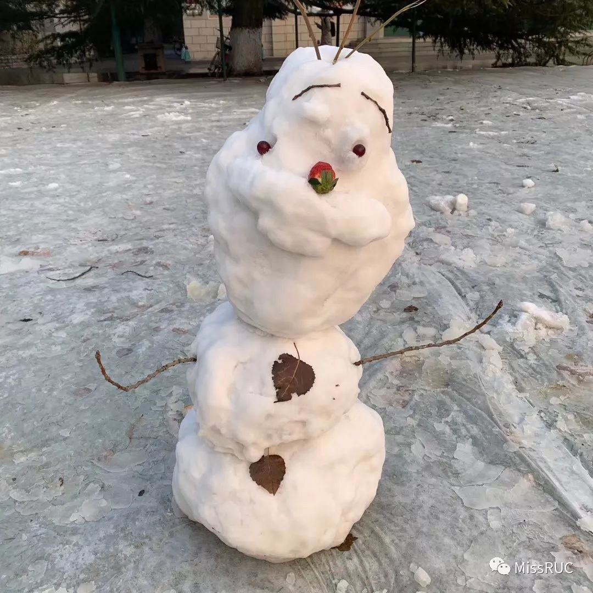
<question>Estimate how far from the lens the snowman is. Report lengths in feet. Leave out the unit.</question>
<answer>3.7</answer>
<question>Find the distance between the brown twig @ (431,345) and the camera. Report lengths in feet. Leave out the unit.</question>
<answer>4.0</answer>
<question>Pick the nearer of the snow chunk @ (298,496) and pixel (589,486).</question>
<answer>snow chunk @ (298,496)</answer>
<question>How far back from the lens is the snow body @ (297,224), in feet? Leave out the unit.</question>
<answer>3.4</answer>
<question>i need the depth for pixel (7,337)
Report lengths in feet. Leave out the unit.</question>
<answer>6.1</answer>
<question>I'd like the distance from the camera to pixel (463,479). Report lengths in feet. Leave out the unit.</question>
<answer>4.6</answer>
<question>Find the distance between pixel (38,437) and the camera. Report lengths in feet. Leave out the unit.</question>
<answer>5.0</answer>
